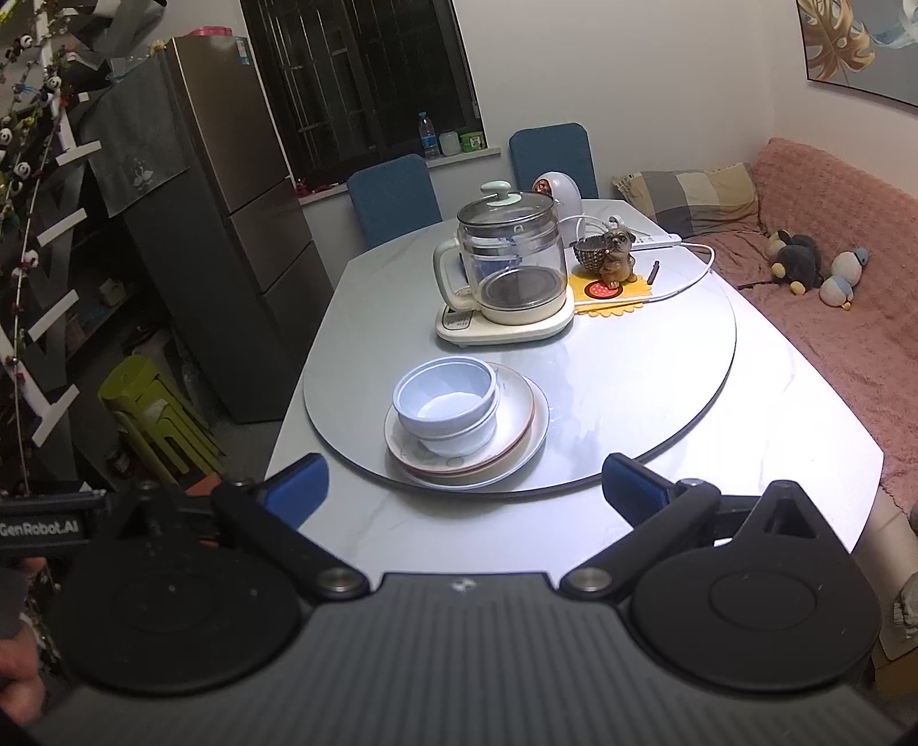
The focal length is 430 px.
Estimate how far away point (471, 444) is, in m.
0.466
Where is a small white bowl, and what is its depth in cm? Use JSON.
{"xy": [447, 395], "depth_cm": 55.3}
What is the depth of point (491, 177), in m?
1.845
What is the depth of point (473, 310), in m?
0.699
